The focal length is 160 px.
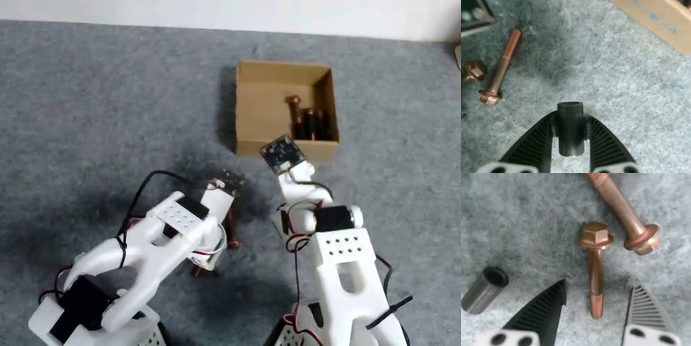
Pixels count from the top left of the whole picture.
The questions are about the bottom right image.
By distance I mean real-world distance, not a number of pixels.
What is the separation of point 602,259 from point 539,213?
0.05 metres

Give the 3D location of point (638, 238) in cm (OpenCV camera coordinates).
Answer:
(3.7, -1.2, 9.6)

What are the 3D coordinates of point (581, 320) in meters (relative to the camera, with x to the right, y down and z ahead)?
(0.004, 0.053, 0.140)

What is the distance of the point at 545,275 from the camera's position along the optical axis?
4.72 inches

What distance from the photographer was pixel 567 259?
11.3 cm

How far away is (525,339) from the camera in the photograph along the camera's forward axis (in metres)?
0.07

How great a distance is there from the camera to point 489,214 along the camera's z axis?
0.328 ft

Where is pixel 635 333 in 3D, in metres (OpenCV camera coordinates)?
(0.028, 0.035, 0.077)

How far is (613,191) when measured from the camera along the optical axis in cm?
8.6

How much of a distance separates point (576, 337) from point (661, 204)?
12.7cm

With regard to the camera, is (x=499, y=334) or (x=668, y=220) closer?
(x=499, y=334)

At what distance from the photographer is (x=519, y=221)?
10.2 centimetres

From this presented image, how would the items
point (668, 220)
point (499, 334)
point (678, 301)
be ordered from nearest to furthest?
point (499, 334)
point (668, 220)
point (678, 301)

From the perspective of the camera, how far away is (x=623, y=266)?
112 millimetres

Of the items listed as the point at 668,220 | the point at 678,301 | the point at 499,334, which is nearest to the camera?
the point at 499,334

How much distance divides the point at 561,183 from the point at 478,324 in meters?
0.14

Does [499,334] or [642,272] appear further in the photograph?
[642,272]

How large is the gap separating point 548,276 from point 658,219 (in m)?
0.08

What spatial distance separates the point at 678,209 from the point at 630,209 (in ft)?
0.09

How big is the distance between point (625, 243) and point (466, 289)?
4.86 inches

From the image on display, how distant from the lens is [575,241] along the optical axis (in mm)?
107

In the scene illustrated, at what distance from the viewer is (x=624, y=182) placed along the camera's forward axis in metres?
0.09
